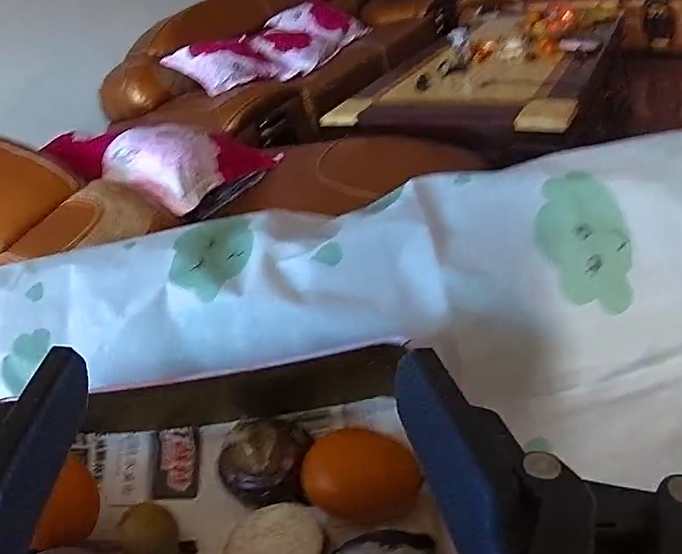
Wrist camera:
[INFO] distance from the spot at (111,205) to the spot at (301,368) (m): 1.00
[INFO] distance from the spot at (396,46) to the spot at (536,435) (m): 2.85
[INFO] distance from the spot at (633,36) to the spot at (84,57) (m): 3.03
